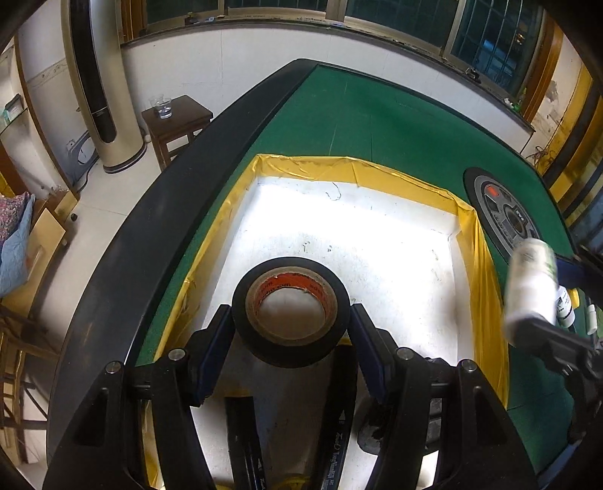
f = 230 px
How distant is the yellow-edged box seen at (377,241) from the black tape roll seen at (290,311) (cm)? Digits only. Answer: 8.2
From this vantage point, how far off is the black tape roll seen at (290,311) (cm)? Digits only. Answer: 13.0
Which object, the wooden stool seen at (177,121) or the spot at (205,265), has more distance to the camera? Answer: wooden stool seen at (177,121)
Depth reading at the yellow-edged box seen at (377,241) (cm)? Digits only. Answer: 16.2
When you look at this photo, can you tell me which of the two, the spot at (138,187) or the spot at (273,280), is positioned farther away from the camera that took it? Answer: spot at (138,187)
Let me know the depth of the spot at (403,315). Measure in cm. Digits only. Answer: 13.4
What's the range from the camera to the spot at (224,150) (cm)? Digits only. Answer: 19.3
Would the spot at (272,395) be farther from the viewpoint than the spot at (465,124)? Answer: no
